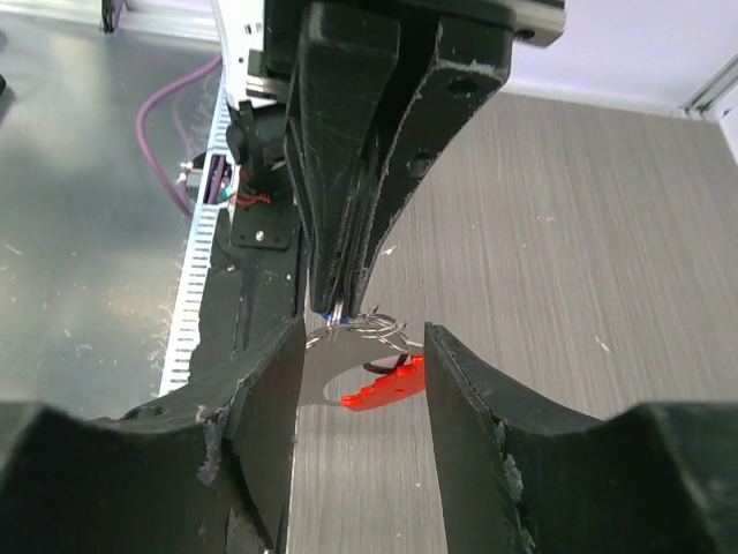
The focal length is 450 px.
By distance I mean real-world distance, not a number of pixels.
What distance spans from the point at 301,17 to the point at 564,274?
0.560m

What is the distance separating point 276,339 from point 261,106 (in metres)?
0.379

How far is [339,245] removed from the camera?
0.164 metres

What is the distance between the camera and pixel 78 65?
617mm

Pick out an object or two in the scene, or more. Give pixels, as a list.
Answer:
- red clip [386,387]

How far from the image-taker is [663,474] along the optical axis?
34mm

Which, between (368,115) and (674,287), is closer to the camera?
(368,115)

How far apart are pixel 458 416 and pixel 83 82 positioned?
0.718m

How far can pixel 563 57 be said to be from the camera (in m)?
0.757

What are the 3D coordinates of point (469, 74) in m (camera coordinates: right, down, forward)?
(0.025, -0.050, 0.112)

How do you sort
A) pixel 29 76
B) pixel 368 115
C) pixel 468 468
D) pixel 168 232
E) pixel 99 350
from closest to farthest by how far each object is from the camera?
1. pixel 468 468
2. pixel 368 115
3. pixel 99 350
4. pixel 168 232
5. pixel 29 76

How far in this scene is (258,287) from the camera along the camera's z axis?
20.32 inches

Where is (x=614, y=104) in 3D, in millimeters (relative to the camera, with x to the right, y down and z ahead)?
(416, -294, 765)

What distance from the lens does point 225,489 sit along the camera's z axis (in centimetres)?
6.9

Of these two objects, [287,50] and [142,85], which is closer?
[287,50]

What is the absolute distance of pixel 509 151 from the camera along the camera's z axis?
67.5 cm

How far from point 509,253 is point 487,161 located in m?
0.153

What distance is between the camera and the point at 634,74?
786mm
